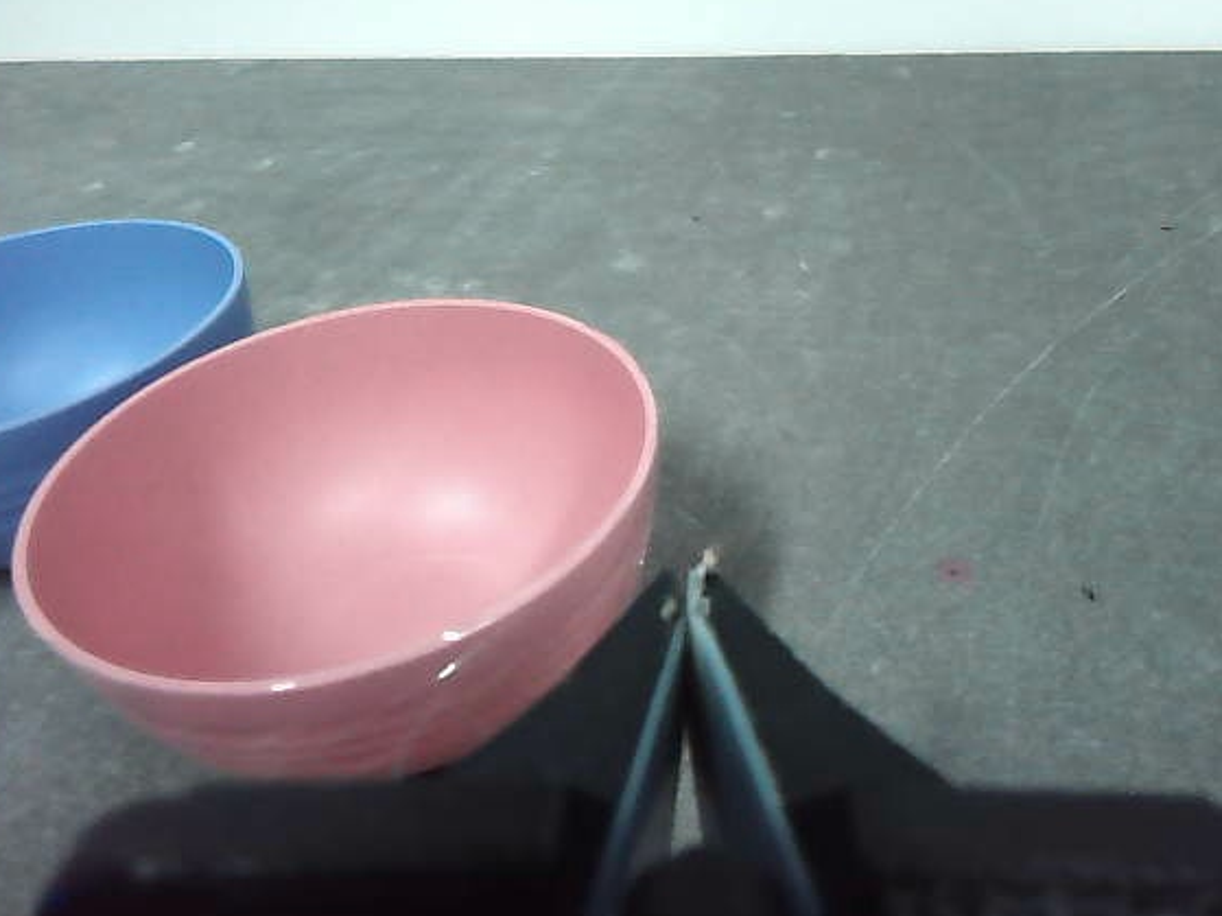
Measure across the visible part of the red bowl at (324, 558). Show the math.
True size ≈ 13.3 cm
Opposite edges: (18, 537), (648, 537)
Size in the image = 648 − 18 = 630 px
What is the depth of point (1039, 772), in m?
0.241
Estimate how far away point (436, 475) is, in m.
0.297
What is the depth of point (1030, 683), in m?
0.263
